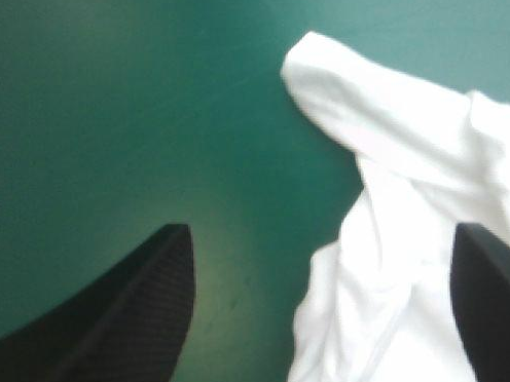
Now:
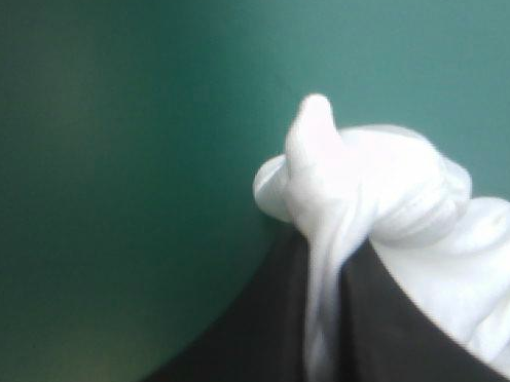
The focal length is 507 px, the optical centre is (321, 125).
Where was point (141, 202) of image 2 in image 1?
[47, 122]
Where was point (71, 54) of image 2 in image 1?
out of view
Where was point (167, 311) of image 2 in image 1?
[106, 243]
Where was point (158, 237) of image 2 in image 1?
[77, 161]
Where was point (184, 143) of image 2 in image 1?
[81, 38]
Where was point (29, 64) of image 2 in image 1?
out of view
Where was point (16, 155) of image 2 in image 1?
out of view
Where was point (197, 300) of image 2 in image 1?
[138, 226]
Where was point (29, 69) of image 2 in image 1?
out of view
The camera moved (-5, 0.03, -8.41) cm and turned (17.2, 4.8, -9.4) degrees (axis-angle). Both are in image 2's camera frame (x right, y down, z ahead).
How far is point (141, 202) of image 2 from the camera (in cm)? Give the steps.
Same point in image 1: (47, 122)
Lens distortion: small
With the camera's turn undone = (47, 122) rotated by (-17.2, -4.8, 9.4) degrees = (-29, 228)
Shift in x = -29 − 141 = -170 px
Pixels from centre = -29 − 321 = -350 px
Depth = (focal length × move right − pixels from centre × move ahead) / shift = (507 × (-5) − (-350) × (-8.41)) / (-170) = (-2535 − 2943.5) / (-170) = -5478.5 / (-170) = 32.2 cm
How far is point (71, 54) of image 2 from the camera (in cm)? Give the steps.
Same point in image 1: out of view, so can't triangulate
Estimated depth ≈ 36.1 cm
